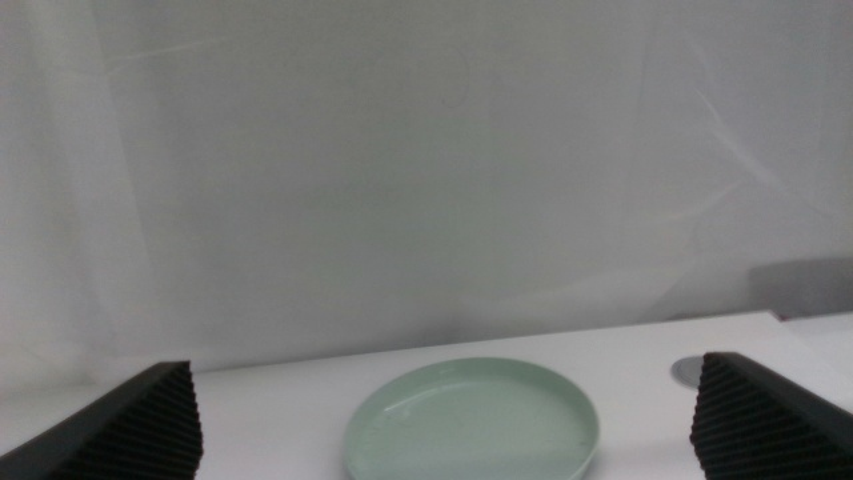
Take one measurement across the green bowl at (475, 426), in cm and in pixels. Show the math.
Actual size ~ 18.5 cm
Opposite edges: (351, 418), (597, 418)
Apparent size = 597 - 351 = 246 px
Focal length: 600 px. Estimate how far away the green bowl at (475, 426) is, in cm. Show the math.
Depth = focal length * actual size / apparent size = 600 * 18.5 / 246 = 45.1 cm
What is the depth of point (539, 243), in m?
0.609
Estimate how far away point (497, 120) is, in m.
0.566
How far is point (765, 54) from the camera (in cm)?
57.3
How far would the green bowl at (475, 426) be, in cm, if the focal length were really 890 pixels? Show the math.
Depth = focal length * actual size / apparent size = 890 * 18.5 / 246 = 66.9 cm
